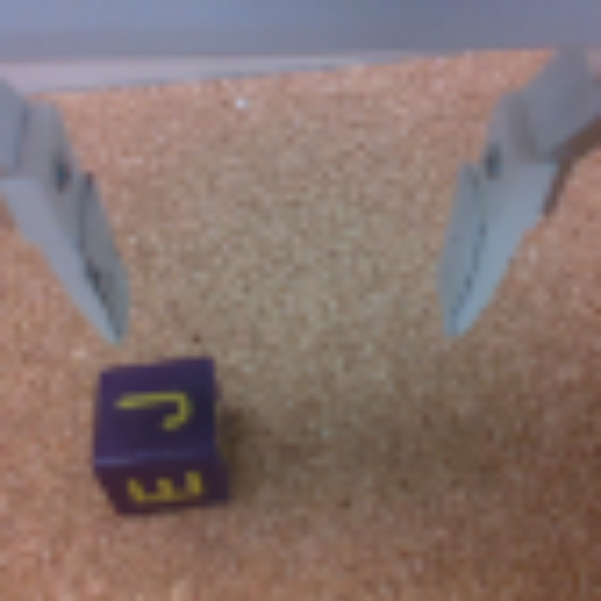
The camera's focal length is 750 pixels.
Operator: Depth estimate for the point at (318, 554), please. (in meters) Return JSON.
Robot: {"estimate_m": 0.229}
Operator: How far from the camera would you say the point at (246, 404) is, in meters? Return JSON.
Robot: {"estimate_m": 0.262}
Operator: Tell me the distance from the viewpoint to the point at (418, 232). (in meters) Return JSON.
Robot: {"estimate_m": 0.309}
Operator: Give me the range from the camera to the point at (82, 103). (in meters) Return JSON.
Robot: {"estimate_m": 0.368}
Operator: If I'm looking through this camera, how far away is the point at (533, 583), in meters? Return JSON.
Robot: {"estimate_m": 0.221}
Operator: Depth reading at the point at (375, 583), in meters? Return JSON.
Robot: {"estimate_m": 0.223}
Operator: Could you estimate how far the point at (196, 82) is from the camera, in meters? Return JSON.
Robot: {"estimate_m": 0.374}
